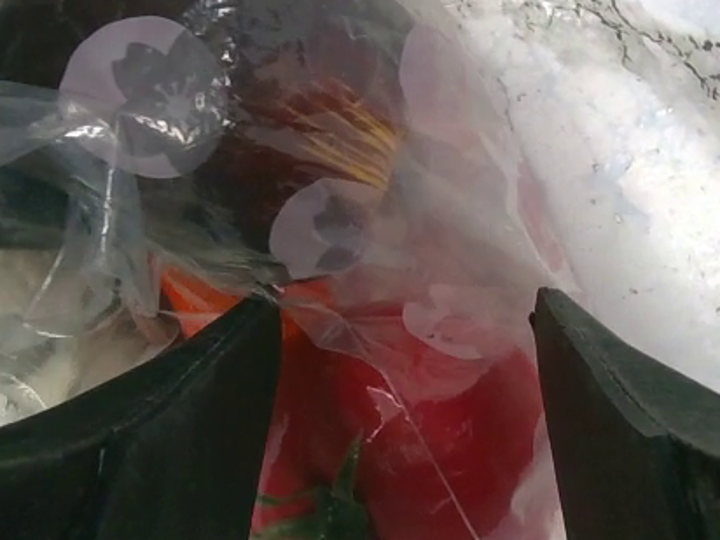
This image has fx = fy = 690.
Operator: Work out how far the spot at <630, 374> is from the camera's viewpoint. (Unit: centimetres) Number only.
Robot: 9.3
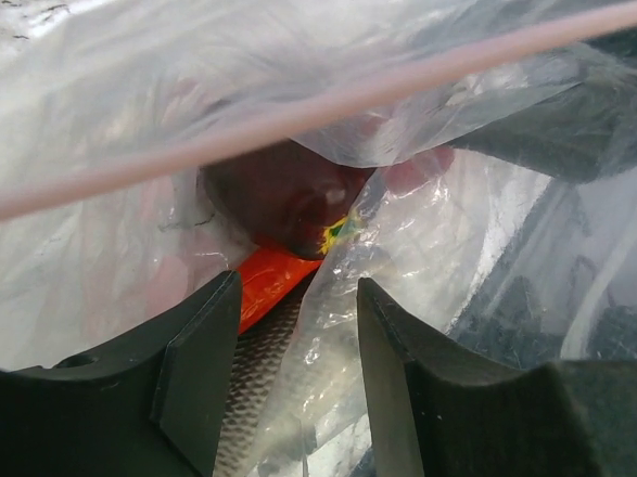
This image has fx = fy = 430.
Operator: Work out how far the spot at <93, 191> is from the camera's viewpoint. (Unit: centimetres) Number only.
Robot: 18.0
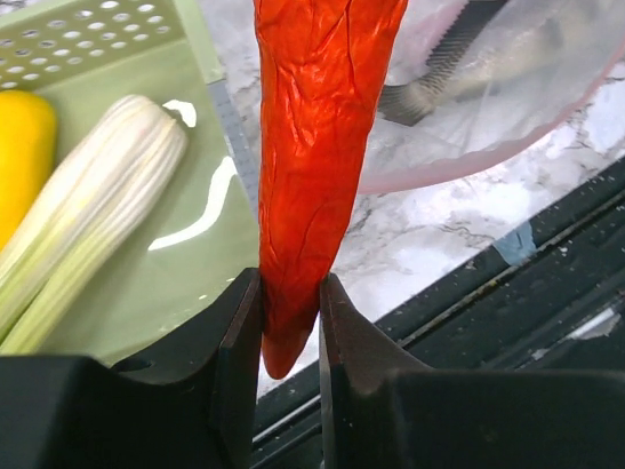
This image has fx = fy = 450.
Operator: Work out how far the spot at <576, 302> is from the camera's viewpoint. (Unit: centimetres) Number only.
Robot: 33.9
